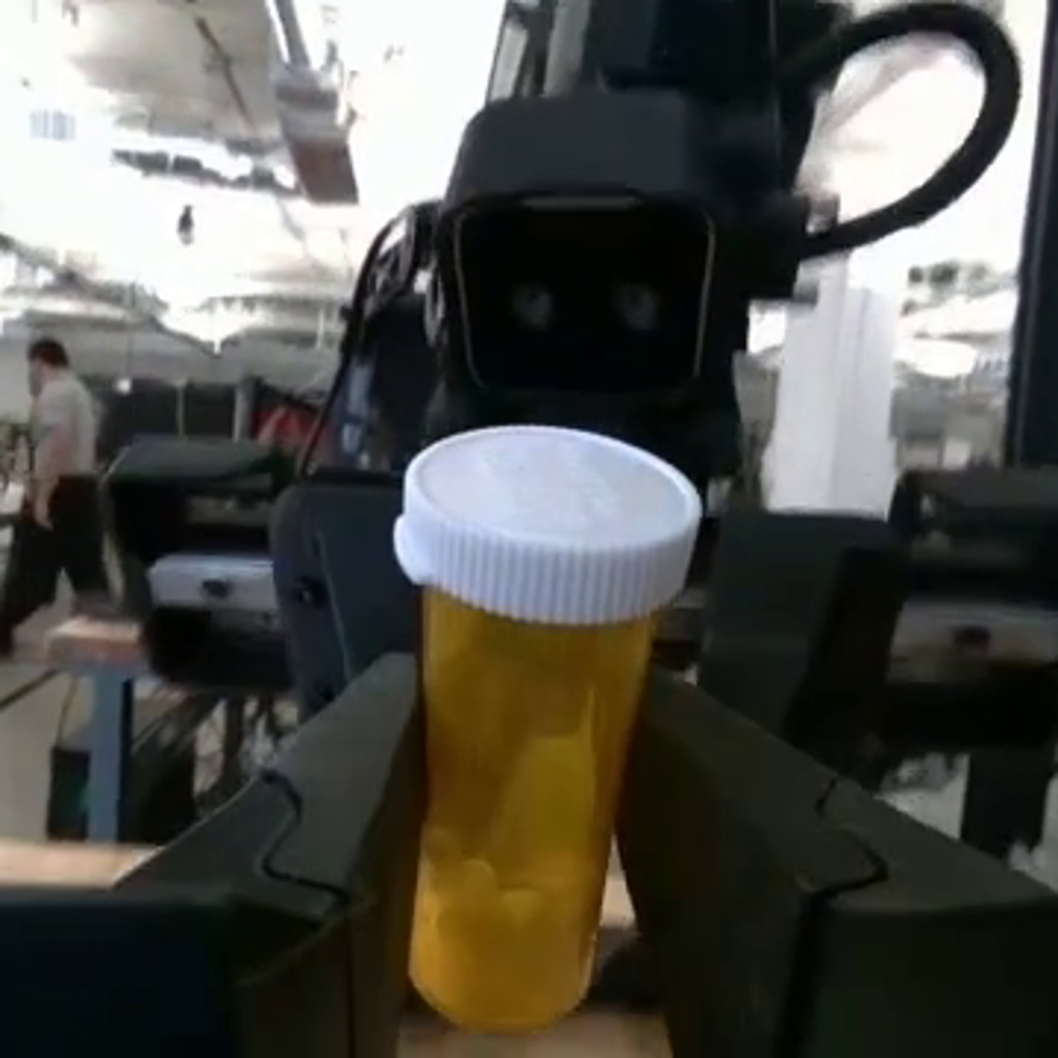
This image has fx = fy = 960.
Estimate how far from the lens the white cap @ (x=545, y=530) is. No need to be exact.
Roughly 8 centimeters.
